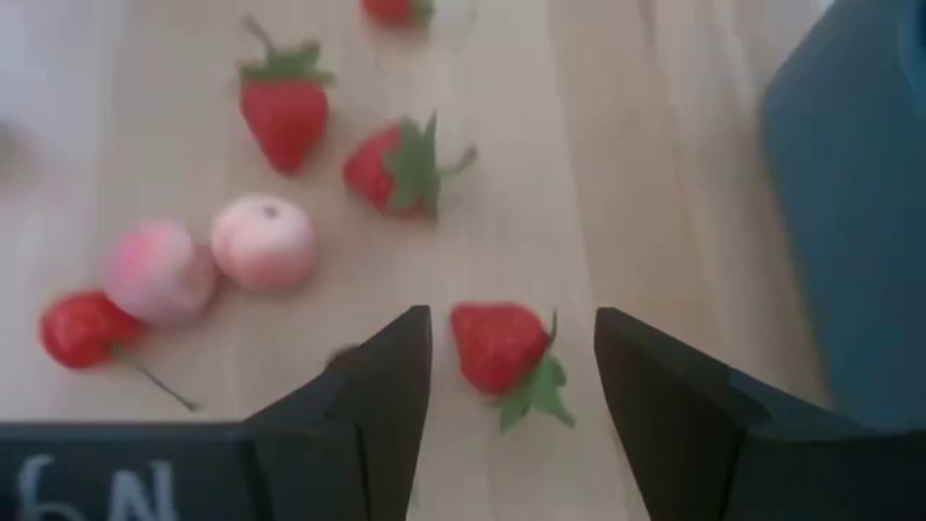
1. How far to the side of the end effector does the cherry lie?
left 0.131 m
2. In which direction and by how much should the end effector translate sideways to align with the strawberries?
left 0.075 m
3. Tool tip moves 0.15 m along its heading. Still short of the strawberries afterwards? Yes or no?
no
